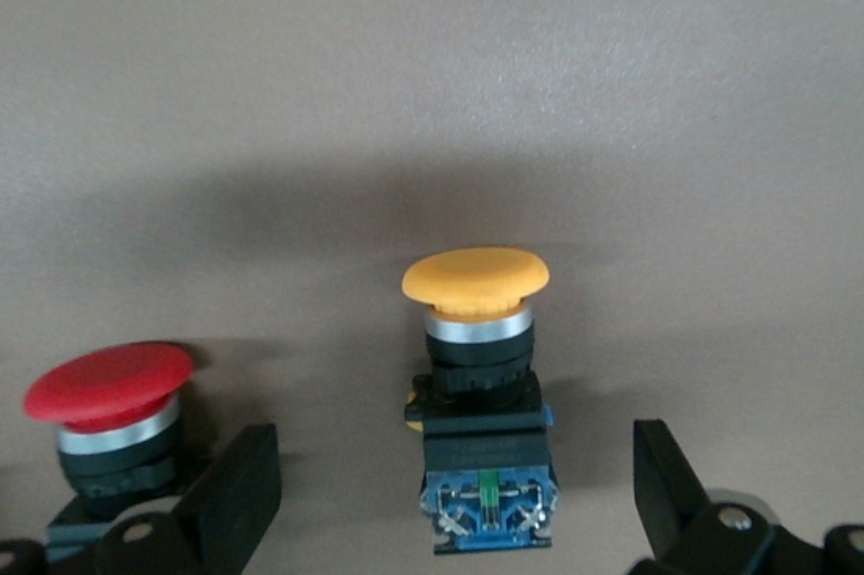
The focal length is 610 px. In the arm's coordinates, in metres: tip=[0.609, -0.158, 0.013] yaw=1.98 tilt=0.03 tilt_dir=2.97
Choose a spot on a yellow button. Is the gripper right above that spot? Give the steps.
Yellow button: pixel (475, 369)
Where the gripper would land: (455, 433)
Error right in the image ≈ 0.005 m
Error up in the image ≈ 0.017 m
Image right, in the arm's axes = (cos(yaw), sin(yaw)) = (cos(1.98), sin(1.98)) = (-0.398, 0.917)
Image up, in the arm's axes = (-sin(yaw), cos(yaw)) = (-0.917, -0.398)
Move = error right * image right + error up * image up = 0.005 * (-0.398, 0.917) + 0.017 * (-0.917, -0.398) = (-0.018, -0.002) m
Goal = tip + move = (0.609, -0.158) + (-0.018, -0.002) = (0.591, -0.160) m
Length of the move = sqrt((-0.018)^2 + (-0.002)^2) = 0.018 m
Lined up (within 0.02 m)? 0.018 < 0.02, so yes
